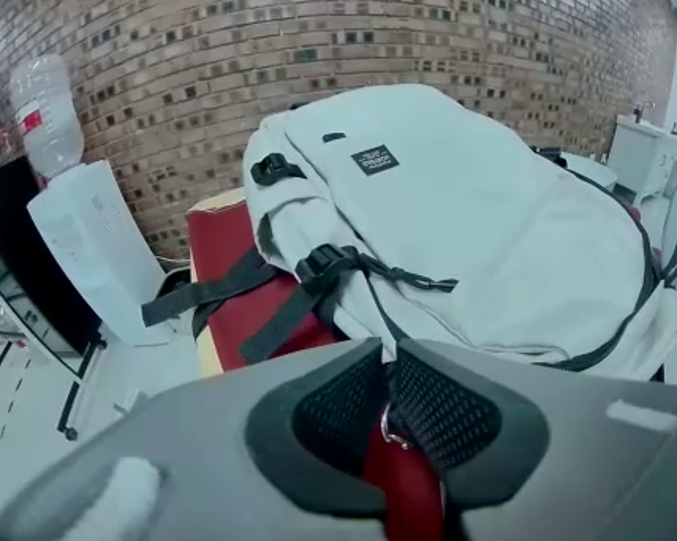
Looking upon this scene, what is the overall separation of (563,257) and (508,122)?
1376 millimetres

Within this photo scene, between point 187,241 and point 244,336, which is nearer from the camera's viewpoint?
point 244,336

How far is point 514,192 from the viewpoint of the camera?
193 mm

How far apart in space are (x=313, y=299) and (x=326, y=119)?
233mm

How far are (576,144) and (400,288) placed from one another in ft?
6.961

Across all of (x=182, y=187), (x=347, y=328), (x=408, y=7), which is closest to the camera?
(x=347, y=328)

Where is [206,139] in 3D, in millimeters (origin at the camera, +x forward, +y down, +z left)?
(885, -523, 585)

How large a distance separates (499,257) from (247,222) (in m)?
0.339

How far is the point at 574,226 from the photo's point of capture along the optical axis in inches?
6.20

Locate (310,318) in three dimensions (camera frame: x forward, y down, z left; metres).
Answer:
(0.209, 0.041, 0.024)

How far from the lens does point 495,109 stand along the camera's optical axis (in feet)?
2.968

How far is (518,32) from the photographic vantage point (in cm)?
60.5

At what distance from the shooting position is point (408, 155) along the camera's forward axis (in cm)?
22.2

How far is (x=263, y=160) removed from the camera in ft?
0.713

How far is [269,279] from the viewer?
0.852 ft

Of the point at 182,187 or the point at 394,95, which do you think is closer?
the point at 394,95

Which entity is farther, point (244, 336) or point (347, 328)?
point (244, 336)

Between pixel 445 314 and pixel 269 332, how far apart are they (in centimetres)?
12.6

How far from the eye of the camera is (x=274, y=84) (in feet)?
2.537

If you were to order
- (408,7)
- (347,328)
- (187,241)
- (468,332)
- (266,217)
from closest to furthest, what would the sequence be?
1. (468,332)
2. (347,328)
3. (266,217)
4. (408,7)
5. (187,241)

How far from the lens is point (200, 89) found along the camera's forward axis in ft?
2.425

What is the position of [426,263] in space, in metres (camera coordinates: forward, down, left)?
(0.173, -0.004, -0.066)

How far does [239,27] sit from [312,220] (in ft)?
3.290
